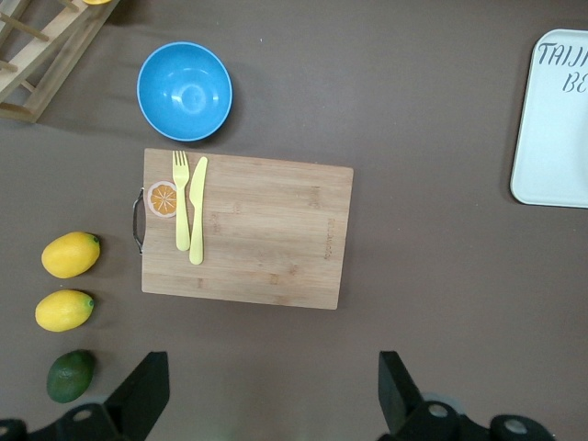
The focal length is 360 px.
To be level with the wooden cutting board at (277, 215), the gripper must still advance 41.3 cm.
